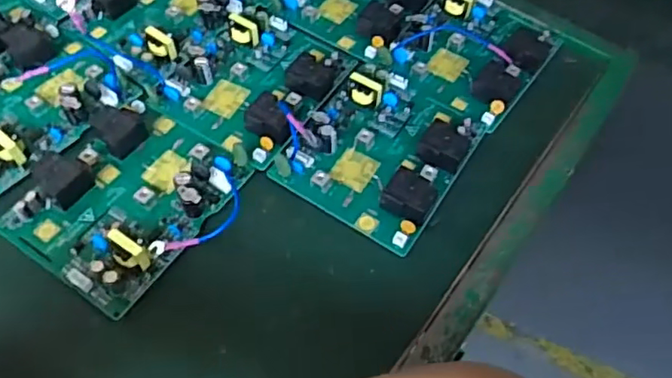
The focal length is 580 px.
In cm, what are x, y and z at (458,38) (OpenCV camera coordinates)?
(10.4, -12.8, 47.5)

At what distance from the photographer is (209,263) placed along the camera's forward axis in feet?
1.255

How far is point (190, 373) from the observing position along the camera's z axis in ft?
1.147

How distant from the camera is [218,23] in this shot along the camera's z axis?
485 millimetres

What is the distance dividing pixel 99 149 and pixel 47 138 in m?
0.040

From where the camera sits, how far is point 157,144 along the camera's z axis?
0.429 metres

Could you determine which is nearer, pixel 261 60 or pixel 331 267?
pixel 331 267

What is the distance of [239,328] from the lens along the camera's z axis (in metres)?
0.367

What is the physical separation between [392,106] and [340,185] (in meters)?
0.078

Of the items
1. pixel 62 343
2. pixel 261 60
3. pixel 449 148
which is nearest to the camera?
pixel 62 343

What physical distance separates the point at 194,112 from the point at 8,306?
0.173 metres

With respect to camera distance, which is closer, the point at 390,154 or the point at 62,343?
the point at 62,343

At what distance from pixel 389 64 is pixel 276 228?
0.161 metres

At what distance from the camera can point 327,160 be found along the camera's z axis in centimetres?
42.1

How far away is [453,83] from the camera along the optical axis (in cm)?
45.8

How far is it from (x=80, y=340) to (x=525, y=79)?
0.366 metres

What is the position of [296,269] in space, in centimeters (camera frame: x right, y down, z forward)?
(-2.5, 5.1, 38.4)

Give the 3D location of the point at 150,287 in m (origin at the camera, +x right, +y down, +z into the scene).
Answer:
(-0.114, 0.060, 0.372)

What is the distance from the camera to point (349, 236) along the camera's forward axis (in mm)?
391

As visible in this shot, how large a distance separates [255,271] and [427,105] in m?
0.182

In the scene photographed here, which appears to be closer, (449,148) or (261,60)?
(449,148)

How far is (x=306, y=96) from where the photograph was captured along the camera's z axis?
0.443 meters

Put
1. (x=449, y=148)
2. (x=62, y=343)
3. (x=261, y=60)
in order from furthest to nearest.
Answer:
(x=261, y=60) → (x=449, y=148) → (x=62, y=343)
